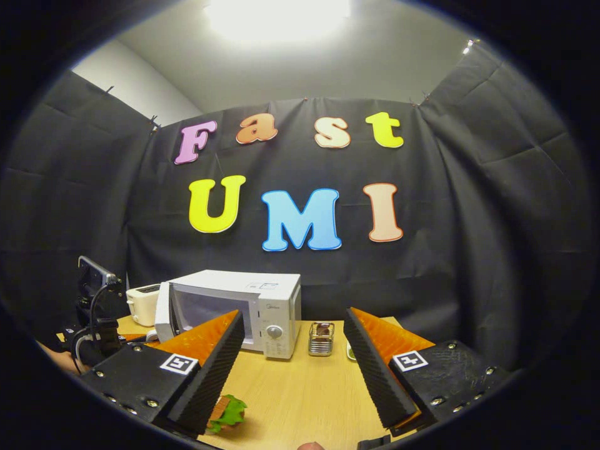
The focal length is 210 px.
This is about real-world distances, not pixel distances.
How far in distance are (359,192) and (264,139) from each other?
1.857ft

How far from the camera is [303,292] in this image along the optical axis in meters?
0.833

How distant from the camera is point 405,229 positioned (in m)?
0.820

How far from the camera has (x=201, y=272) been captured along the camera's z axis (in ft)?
2.335

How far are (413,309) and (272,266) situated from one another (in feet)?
2.287

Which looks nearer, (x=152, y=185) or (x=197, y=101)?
(x=152, y=185)

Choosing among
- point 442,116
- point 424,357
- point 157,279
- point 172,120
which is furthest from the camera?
point 172,120

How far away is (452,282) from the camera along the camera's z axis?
693 millimetres

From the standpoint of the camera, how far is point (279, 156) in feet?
3.031

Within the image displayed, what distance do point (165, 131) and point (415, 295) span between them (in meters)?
1.833

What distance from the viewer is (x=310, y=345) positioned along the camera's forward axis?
49.3 centimetres

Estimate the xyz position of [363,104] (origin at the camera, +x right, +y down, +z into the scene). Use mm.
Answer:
(381, -808, 945)

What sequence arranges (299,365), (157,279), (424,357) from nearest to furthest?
1. (424,357)
2. (299,365)
3. (157,279)

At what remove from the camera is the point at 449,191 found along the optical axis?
74.6cm

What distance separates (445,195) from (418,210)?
0.557 ft

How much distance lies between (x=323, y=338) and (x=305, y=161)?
2.731ft

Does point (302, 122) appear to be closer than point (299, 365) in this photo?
No

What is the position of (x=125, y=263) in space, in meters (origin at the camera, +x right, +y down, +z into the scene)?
(-1.045, 0.255, 0.842)

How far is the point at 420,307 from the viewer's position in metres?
0.732

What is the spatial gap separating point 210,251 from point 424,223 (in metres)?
1.018

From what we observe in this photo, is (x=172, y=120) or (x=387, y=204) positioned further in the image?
(x=172, y=120)

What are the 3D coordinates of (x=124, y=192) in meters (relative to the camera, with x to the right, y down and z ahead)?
(-1.078, -0.237, 0.872)

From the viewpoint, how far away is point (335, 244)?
854mm
